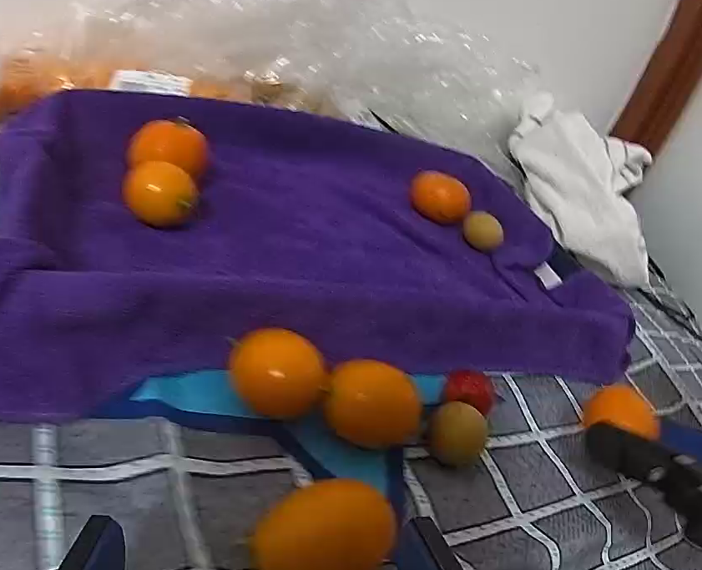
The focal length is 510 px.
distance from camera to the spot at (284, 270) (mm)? I'd say 245 millimetres.
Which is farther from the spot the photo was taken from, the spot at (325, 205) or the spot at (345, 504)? The spot at (325, 205), I'd say.
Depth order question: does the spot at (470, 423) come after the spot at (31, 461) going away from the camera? yes
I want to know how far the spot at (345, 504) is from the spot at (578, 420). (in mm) Best guess: 174 millimetres.
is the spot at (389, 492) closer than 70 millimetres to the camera no
